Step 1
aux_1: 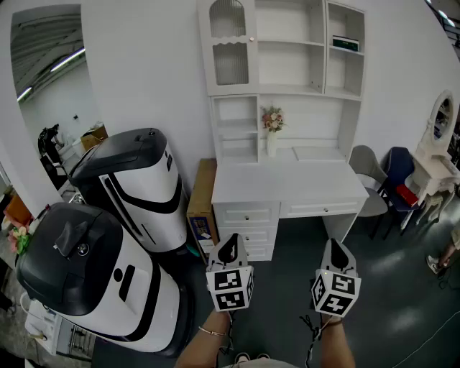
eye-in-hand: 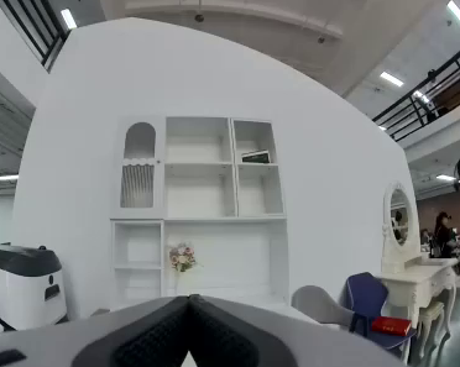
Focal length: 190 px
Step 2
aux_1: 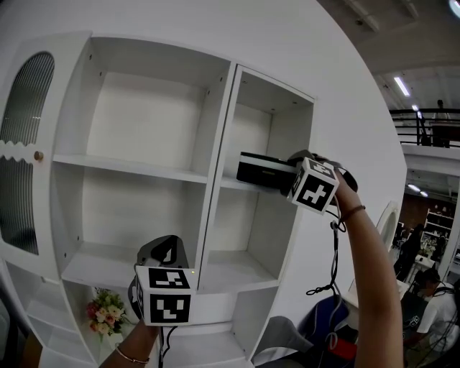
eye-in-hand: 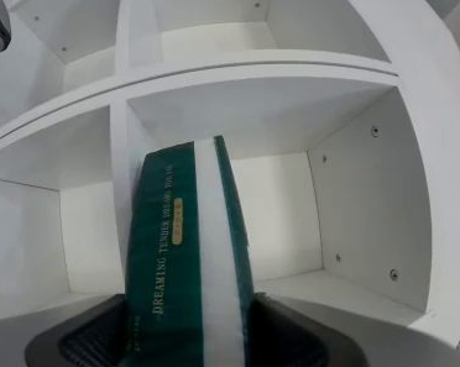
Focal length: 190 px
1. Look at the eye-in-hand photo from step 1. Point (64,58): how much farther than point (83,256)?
445mm.
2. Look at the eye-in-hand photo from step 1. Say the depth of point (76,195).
1014mm.
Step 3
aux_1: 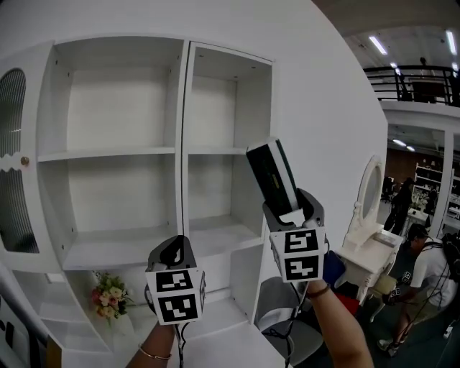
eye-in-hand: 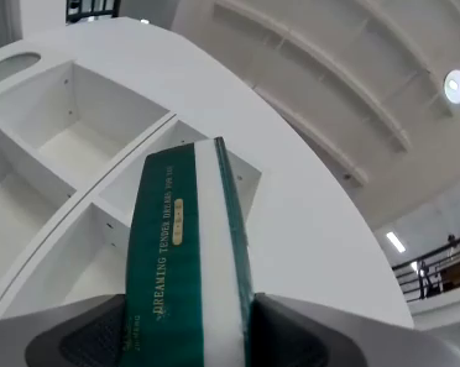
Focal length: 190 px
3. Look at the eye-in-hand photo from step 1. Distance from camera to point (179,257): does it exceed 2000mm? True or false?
False.
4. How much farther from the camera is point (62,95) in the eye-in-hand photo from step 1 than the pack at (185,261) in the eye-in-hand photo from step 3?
1137mm.
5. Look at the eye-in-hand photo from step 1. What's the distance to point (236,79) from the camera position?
1674mm.
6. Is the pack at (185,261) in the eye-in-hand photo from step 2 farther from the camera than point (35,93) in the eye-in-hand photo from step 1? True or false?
False.
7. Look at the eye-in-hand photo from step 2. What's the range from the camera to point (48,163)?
201mm.
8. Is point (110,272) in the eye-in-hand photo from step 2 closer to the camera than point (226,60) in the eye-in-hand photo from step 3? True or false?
True.
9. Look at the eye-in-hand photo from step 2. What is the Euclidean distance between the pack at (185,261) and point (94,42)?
642mm.
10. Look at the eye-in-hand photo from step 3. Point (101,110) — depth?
520mm.
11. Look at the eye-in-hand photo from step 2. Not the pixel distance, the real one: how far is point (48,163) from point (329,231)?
506mm.
